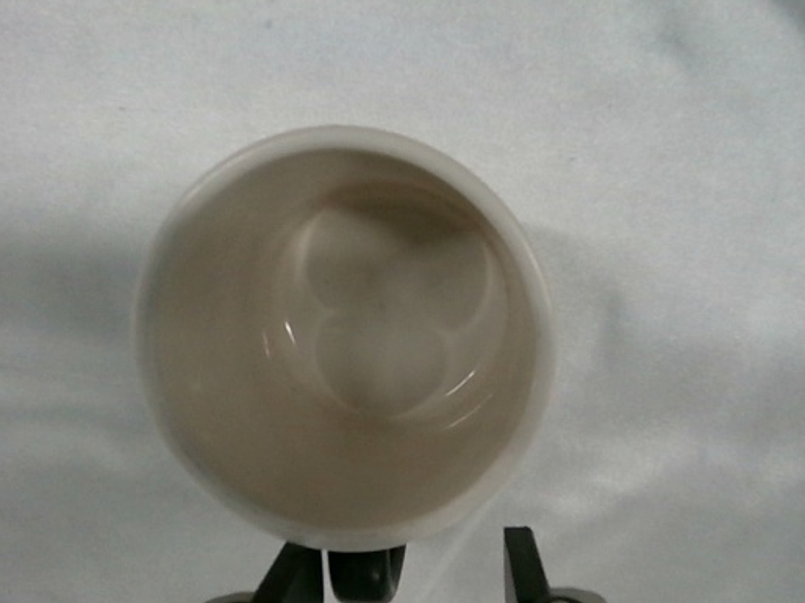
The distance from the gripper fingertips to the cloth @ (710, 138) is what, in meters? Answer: About 0.167 m
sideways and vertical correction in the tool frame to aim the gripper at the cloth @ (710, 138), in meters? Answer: 0.100 m right / 0.122 m up
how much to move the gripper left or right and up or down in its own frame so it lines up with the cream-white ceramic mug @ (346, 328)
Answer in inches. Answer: 1.0 in left / 2.2 in up
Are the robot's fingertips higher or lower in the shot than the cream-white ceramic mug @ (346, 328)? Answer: Lower
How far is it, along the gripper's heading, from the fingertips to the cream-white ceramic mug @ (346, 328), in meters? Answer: About 0.060 m
